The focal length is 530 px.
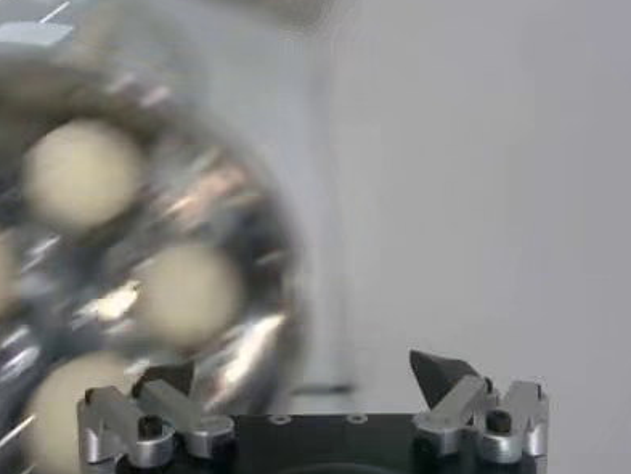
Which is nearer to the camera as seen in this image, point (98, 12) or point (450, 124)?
point (450, 124)

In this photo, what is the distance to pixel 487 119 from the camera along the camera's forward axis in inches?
19.77

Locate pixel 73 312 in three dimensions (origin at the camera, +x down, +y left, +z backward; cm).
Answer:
(5.1, 16.6, -34.9)

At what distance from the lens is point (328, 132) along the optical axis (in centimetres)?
76.1

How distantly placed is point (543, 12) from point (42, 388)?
488 mm

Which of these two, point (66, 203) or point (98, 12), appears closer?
point (66, 203)

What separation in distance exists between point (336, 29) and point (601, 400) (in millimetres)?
625

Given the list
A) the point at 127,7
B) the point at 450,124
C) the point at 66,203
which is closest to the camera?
the point at 66,203

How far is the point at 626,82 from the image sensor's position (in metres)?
0.389

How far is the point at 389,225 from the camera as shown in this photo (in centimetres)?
59.6

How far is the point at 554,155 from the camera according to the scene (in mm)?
430

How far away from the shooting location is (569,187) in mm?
413

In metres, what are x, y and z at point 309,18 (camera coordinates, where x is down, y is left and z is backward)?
(-0.365, 0.012, -0.890)

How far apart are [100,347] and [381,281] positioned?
324 millimetres

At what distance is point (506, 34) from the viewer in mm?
501

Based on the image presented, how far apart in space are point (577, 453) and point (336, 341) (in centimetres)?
30.8

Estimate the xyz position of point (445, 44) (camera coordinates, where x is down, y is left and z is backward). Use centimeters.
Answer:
(-20.4, -13.7, -57.3)

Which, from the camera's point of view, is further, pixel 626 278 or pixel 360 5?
pixel 360 5

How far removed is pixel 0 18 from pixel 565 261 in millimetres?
640

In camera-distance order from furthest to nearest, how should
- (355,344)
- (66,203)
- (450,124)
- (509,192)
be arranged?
(355,344) → (450,124) → (509,192) → (66,203)

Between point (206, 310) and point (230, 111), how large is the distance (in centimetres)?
41.0

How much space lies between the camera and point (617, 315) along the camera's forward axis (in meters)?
0.361

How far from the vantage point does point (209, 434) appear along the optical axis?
14.7 centimetres
